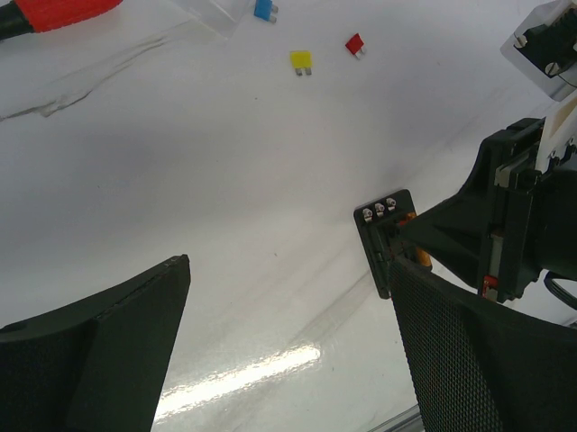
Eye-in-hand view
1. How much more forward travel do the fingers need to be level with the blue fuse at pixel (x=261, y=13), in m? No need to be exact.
0.22 metres ahead.
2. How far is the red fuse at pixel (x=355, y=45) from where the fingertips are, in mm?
Distance is 257 millimetres.
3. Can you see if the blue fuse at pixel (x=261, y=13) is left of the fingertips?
Yes
